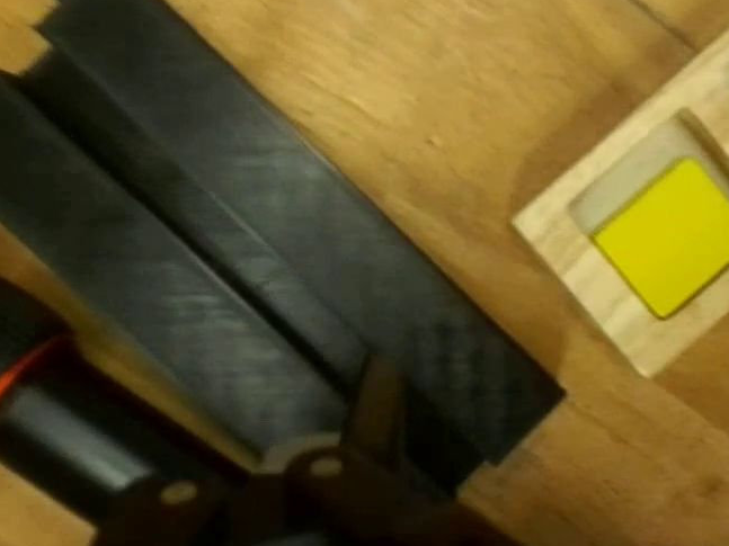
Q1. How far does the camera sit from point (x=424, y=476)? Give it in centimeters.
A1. 21.0 centimeters

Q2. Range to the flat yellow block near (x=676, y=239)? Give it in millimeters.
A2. 198 millimeters

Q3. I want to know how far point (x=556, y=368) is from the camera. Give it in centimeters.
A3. 21.8 centimeters

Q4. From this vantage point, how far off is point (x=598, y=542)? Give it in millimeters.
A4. 221 millimeters

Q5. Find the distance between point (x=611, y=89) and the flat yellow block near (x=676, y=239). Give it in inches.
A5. 1.7 inches

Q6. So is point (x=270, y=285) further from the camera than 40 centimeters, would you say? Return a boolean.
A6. false

